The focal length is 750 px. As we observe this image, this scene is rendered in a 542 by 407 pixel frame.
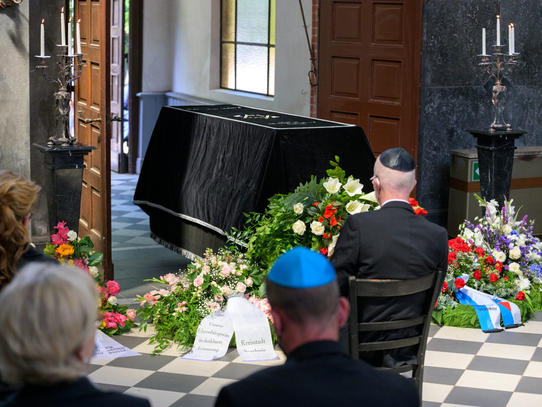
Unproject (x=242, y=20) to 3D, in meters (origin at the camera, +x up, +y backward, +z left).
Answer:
(2.42, -9.98, 0.38)

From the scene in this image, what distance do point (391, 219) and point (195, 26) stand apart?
842 centimetres

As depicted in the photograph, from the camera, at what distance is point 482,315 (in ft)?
15.7

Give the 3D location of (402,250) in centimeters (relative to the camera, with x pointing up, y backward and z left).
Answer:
(-17, -272, -48)

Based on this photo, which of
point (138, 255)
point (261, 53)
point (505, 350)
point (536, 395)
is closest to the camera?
point (536, 395)

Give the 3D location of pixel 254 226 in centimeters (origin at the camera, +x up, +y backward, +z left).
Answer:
(-15, -491, 11)

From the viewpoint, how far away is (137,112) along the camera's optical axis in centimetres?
1123

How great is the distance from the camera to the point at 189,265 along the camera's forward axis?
192 inches

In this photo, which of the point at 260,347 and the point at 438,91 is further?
the point at 438,91

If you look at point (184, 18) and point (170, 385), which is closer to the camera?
point (170, 385)

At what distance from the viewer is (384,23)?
7.07 metres

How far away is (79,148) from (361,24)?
350cm

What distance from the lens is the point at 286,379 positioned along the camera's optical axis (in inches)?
58.4

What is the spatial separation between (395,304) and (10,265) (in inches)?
53.0

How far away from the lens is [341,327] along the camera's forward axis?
1.78 metres

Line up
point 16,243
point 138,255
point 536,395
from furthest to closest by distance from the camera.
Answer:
1. point 138,255
2. point 536,395
3. point 16,243

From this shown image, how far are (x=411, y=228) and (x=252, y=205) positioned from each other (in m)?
2.41

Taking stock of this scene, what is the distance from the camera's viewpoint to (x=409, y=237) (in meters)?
2.72

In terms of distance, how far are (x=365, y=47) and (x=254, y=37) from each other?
2857mm

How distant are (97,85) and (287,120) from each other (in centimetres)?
146

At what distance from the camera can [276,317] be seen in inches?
63.6

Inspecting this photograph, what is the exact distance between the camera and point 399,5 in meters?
6.93

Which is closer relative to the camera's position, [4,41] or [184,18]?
[4,41]
